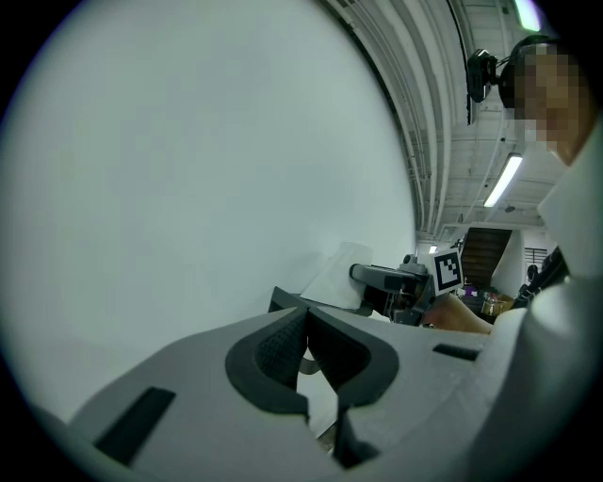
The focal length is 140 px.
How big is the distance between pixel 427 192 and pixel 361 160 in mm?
2349

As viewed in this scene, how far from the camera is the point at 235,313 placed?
15.2 cm

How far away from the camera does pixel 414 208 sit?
2127mm

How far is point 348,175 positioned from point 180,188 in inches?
13.59

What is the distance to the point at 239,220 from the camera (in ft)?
0.508

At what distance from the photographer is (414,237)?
2508 millimetres

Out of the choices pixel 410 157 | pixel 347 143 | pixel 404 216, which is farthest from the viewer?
pixel 410 157

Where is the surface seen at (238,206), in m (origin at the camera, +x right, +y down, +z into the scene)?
(-0.073, -0.038, 0.153)

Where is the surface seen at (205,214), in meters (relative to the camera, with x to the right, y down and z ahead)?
(-0.099, -0.026, 0.128)

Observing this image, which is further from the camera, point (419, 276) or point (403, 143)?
point (403, 143)

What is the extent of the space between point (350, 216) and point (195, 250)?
12.86 inches

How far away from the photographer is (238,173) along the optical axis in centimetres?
14.9

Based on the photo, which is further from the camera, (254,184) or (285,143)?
(285,143)

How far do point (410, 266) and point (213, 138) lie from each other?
0.341 meters

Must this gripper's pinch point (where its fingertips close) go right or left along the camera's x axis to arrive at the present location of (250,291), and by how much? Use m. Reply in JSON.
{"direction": "left", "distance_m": 0.074}

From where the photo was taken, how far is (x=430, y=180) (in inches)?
60.60

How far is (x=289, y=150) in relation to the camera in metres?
0.200

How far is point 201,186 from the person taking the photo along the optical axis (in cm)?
12.1

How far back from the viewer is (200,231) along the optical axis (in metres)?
0.125

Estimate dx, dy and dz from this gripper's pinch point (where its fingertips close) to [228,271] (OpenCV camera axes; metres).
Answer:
(-0.091, -0.018, 0.037)

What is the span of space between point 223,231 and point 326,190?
0.205 metres

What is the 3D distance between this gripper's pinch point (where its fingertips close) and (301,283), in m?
0.125

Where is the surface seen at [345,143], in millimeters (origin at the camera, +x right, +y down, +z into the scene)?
(112, -256, 326)

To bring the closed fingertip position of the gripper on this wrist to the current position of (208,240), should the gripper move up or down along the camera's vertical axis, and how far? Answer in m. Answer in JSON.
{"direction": "up", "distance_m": 0.053}

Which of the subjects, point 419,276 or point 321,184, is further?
point 321,184

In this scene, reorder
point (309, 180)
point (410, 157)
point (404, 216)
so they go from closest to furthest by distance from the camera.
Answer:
1. point (309, 180)
2. point (404, 216)
3. point (410, 157)

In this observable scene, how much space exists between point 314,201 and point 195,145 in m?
0.192
